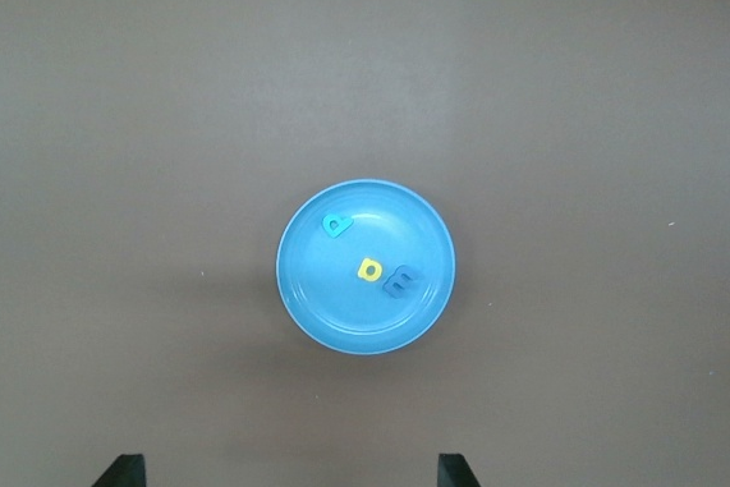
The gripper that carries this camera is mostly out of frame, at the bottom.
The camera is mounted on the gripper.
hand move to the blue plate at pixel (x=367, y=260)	5.8cm to the right, 4.7cm up and 40.4cm forward
